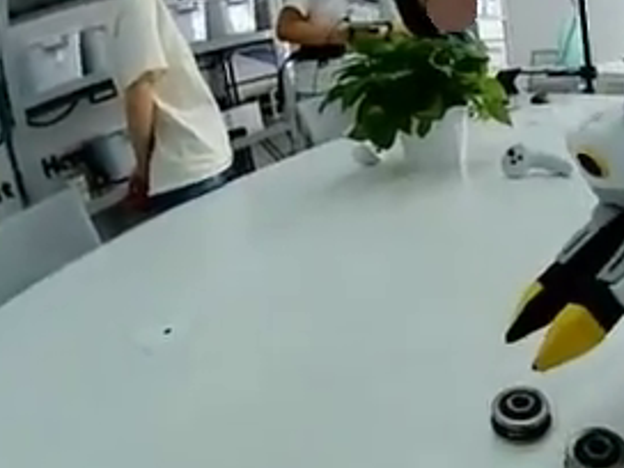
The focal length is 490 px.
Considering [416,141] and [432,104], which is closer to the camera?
[432,104]

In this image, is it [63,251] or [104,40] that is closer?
[63,251]

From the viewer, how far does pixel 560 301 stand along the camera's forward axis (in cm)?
30.6

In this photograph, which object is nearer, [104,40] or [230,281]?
[230,281]

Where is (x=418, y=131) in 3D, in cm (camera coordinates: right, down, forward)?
(19.9, -20.2, 91.4)

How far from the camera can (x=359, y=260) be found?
0.637 metres

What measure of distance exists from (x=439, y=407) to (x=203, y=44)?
92.39 inches

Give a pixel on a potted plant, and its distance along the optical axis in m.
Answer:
(404, 86), 0.888 m

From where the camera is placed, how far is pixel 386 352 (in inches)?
16.96

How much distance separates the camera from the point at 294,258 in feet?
2.279

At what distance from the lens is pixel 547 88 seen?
6.467ft

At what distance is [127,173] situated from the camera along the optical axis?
237.7cm

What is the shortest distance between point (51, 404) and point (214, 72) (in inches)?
111.12

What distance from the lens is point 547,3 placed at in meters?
4.701

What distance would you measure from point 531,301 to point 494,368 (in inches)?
3.42

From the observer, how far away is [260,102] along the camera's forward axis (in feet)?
10.018

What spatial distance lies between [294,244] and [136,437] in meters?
0.405

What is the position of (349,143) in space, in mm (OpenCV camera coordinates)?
(107, -275, 1456)
